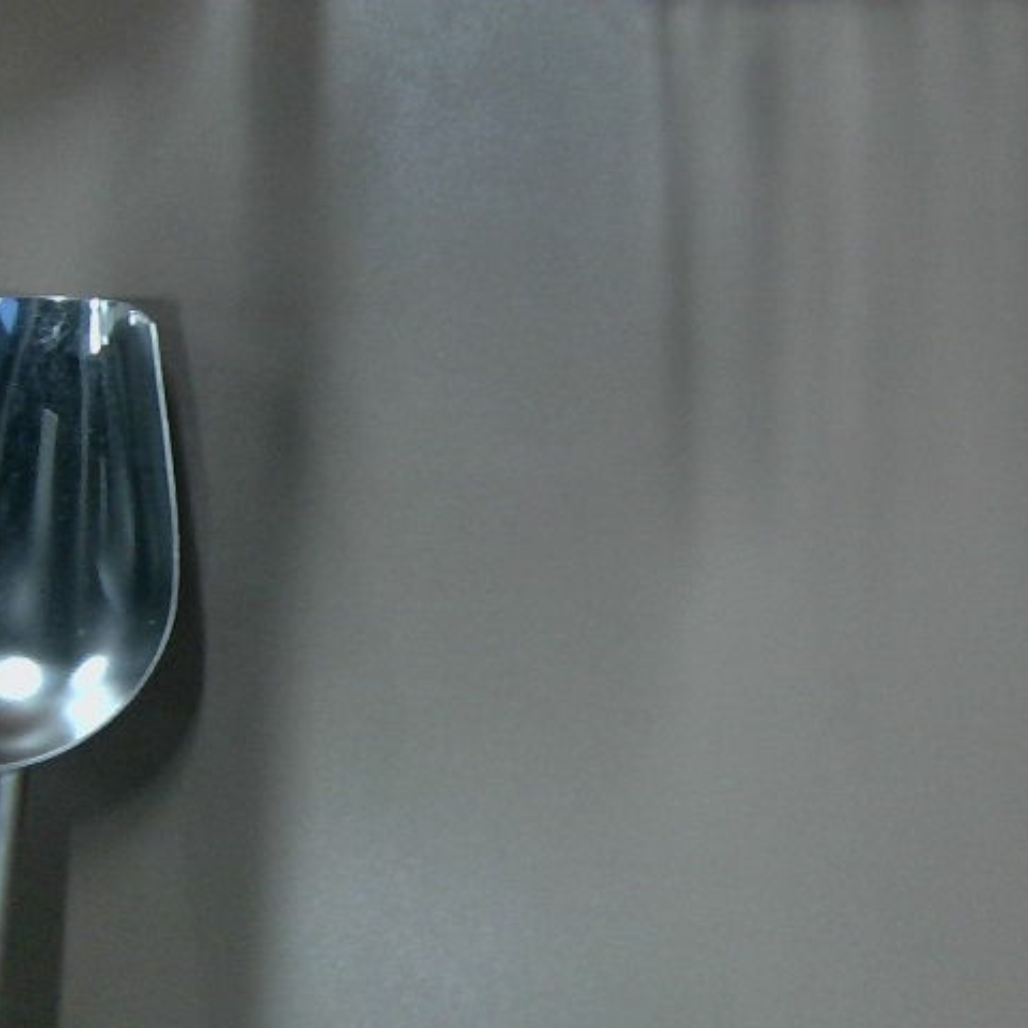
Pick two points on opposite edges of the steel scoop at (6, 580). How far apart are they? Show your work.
Physical size ≈ 17.1 cm
Endpoints: (6, 298), (6, 881)
Apparent size = 881 - 298 = 583 px
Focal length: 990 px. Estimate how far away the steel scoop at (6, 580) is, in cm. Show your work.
Distance = focal length × physical size / apparent size = 990 × 17.1 / 583 = 29.0 cm
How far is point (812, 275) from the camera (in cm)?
34.2
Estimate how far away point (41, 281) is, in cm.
32.2
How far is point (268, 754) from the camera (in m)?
0.320
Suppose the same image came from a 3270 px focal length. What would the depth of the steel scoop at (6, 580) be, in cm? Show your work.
Distance = focal length × physical size / apparent size = 3270 × 17.1 / 583 = 95.9 cm
